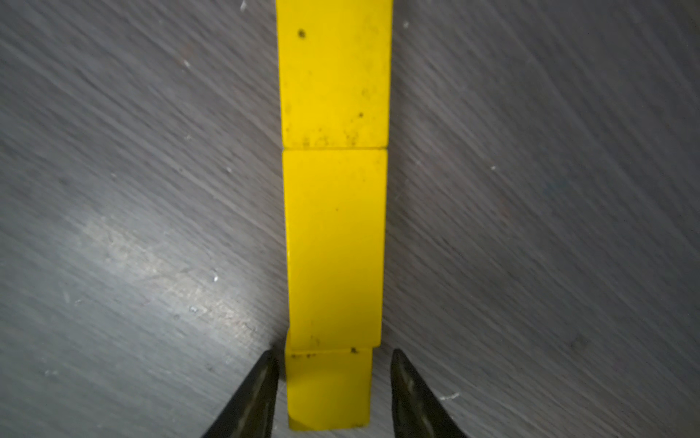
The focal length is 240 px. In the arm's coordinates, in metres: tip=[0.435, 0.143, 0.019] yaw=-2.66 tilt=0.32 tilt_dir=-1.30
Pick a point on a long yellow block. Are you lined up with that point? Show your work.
Long yellow block: at (334, 37)
Going straight down, the gripper lands at: (341, 360)
Error right in the image ≈ -0.004 m
Error up in the image ≈ 0.099 m
Image right, in the arm's axes = (cos(yaw), sin(yaw)) = (cos(-2.66), sin(-2.66)) = (-0.886, -0.463)
Image up, in the arm's axes = (-sin(yaw), cos(yaw)) = (0.463, -0.886)
Move = error right * image right + error up * image up = -0.004 * (-0.886, -0.463) + 0.099 * (0.463, -0.886) = (0.049, -0.086) m
New position = tip + move = (0.435, 0.143) + (0.049, -0.086) = (0.484, 0.057) m
Length of the move = sqrt(0.049^2 + (-0.086)^2) = 0.099 m
Lined up (within 0.02 m)? 0.099 >= 0.02, so no
